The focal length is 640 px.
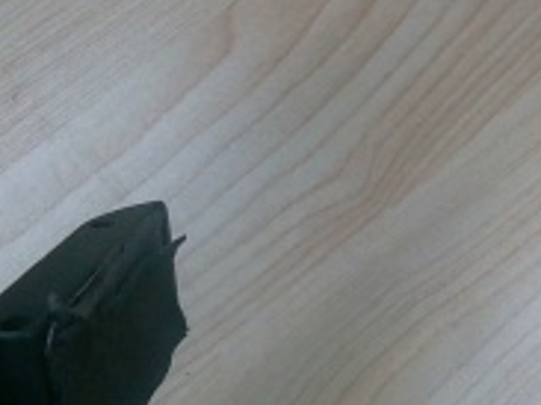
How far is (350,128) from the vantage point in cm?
20.4

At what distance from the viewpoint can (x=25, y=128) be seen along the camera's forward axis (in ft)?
0.71

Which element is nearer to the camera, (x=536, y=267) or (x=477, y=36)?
(x=536, y=267)

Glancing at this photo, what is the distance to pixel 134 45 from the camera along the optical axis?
21.9cm

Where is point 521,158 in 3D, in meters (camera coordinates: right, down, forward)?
(0.080, -0.014, 0.195)

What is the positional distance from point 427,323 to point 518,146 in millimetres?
64

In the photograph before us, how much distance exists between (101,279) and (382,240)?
4.79 inches

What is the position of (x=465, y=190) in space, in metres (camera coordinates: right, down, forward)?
(0.061, -0.004, 0.194)

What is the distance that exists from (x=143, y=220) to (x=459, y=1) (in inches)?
6.14

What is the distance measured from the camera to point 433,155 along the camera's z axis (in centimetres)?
19.8

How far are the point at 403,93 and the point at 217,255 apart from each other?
0.256ft

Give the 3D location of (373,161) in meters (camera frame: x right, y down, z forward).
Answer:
(0.033, -0.013, 0.200)

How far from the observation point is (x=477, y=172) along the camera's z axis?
195 millimetres

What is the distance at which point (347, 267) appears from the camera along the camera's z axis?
0.19 meters

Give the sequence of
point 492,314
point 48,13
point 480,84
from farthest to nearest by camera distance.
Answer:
point 48,13 > point 480,84 > point 492,314

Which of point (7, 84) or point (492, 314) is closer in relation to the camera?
point (492, 314)

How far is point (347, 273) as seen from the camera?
0.627 feet

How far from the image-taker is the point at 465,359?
7.10 inches

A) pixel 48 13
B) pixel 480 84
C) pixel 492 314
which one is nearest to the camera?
pixel 492 314

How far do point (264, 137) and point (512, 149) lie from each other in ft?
0.26

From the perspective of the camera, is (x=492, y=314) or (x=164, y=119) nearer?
(x=492, y=314)

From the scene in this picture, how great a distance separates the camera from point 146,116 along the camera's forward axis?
212 mm

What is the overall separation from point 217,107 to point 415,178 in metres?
0.07
